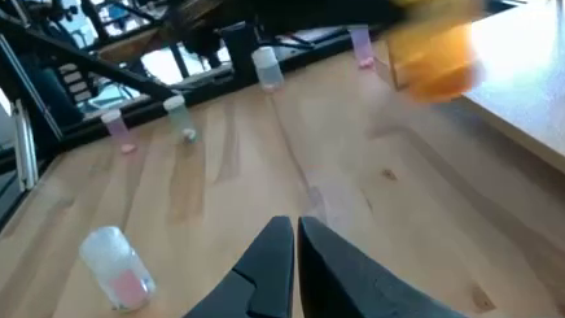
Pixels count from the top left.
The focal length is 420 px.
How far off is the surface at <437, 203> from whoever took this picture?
The estimated depth of the surface at <437, 203> from the camera is 31.9 cm.
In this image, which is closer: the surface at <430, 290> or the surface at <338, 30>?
Measured from the camera, the closer of the surface at <430, 290> and the surface at <338, 30> is the surface at <430, 290>.
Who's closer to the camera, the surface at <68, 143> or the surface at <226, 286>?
Measured from the camera, the closer of the surface at <68, 143> and the surface at <226, 286> is the surface at <226, 286>.
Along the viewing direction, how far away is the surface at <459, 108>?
Relative to the camera, the surface at <459, 108> sits at a depth of 42.6 cm.
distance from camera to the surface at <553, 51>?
As far as I can tell, the surface at <553, 51> is 37.8 cm from the camera.
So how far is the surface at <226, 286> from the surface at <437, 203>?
The surface at <226, 286> and the surface at <437, 203> are 28.1 cm apart.
